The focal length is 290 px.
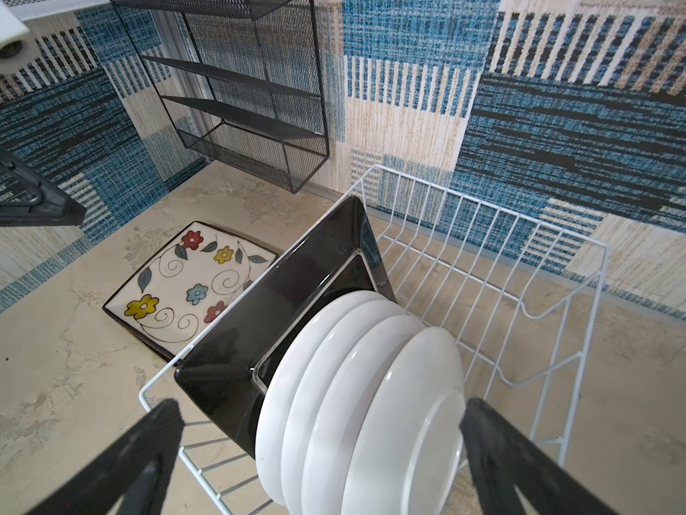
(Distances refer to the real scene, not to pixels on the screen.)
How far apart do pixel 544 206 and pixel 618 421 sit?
0.272m

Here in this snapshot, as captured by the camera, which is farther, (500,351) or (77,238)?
(77,238)

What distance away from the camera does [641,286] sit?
466mm

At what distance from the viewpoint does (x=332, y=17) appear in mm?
446

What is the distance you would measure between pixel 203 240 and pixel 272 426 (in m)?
0.400

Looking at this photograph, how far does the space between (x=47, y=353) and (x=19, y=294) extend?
235 millimetres

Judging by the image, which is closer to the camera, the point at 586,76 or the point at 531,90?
the point at 586,76

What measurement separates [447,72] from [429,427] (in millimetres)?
422

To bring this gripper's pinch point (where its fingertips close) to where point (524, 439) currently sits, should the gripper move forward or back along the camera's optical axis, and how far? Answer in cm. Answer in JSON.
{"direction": "back", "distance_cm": 1.7}

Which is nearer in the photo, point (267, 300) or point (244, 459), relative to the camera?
point (267, 300)

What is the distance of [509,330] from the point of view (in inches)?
17.04

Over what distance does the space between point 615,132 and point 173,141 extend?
84.5cm

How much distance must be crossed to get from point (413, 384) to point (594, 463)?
0.288 meters

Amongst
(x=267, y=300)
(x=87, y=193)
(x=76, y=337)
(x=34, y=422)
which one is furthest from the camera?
(x=87, y=193)

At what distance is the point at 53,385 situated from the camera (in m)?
0.391

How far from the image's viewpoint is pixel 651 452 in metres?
0.343

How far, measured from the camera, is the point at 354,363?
0.206 metres

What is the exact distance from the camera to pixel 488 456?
0.277ft

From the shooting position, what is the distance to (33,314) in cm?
46.6

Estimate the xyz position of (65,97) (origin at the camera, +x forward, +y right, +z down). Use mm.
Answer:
(502, -522, -281)

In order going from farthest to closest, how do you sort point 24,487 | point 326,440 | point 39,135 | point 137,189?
point 137,189
point 39,135
point 24,487
point 326,440

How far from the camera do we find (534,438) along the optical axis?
351mm

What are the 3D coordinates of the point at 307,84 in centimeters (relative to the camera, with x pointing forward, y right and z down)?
(53.9, -7.0, -30.6)

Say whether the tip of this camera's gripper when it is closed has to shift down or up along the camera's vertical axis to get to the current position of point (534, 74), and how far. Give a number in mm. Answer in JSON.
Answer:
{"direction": "up", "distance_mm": 261}

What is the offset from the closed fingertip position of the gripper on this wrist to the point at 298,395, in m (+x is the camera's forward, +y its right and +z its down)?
(0.111, -0.025, 0.043)

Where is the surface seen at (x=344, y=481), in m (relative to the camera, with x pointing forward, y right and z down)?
(0.188, 0.000, 0.135)

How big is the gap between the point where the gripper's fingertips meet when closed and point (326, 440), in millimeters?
116
